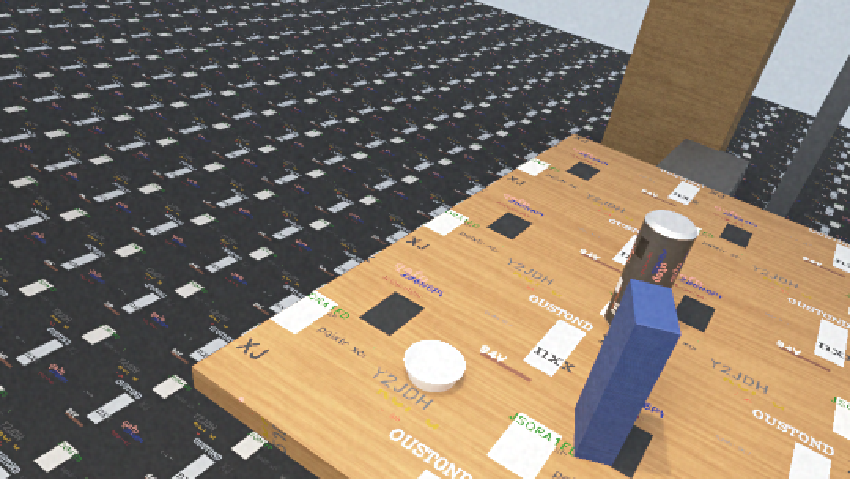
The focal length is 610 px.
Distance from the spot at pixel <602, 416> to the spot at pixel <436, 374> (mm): 155 mm
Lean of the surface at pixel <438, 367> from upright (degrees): 90 deg
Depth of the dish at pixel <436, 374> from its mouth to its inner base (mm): 13 mm
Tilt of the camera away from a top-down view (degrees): 58 deg
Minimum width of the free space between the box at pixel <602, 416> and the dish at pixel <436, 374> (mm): 106 mm
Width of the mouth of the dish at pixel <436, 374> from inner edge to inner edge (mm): 54 mm
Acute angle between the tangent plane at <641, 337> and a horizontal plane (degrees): 90 deg
